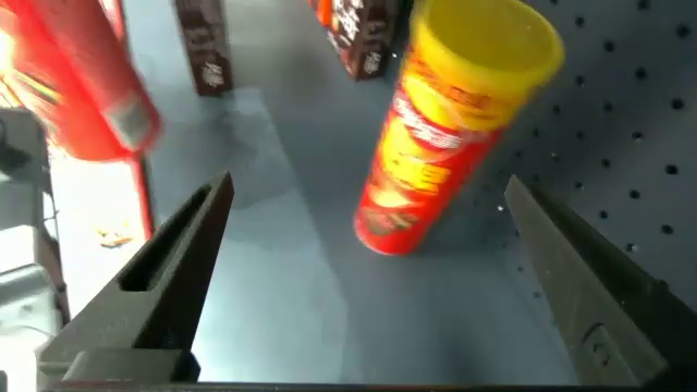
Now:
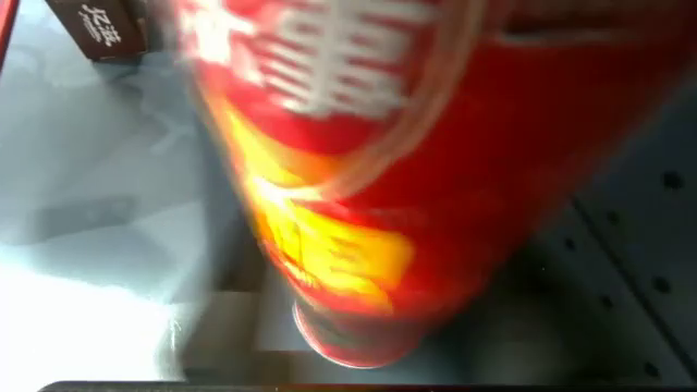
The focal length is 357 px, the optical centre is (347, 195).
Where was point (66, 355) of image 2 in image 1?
[236, 262]
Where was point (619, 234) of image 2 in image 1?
[506, 178]
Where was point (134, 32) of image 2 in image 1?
[229, 78]
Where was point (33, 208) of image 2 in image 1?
[189, 186]
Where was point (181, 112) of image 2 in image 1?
[263, 128]
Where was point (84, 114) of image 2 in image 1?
[202, 130]
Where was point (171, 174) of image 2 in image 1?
[267, 165]
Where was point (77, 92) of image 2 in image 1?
[193, 115]
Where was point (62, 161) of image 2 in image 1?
[198, 159]
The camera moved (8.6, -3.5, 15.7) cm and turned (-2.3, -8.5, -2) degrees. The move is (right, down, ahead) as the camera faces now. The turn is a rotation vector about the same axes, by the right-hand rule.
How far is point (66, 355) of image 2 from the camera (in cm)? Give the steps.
Match in image 1: (236, 262)
Lens distortion: small
With the camera's turn undone = (236, 262) rotated by (2.3, 8.5, 2) degrees = (291, 242)
Parallax in x = 291 − 66 = 225 px
Pixels from centre = 291 − 347 = -56 px
Depth = (focal length × move right − pixels from centre × move ahead) / parallax = (357 × 8.6 − (-56) × 15.7) / 225 = (3070.2 − (-879.2)) / 225 = 3949.4 / 225 = 17.6 cm
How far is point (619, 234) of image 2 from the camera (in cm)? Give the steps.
Match in image 1: (506, 178)
Lens distortion: small
With the camera's turn undone = (506, 178) rotated by (2.3, 8.5, 2) degrees = (576, 169)
Parallax in y = 169 − 234 = -65 px
Pixels from centre = 169 − 195 = -26 px
Depth = (focal length × move down − pixels from centre × move ahead) / parallax = (357 × (-3.5) − (-26) × 15.7) / (-65) = (-1249.5 − (-408.2)) / (-65) = -841.3 / (-65) = 12.9 cm
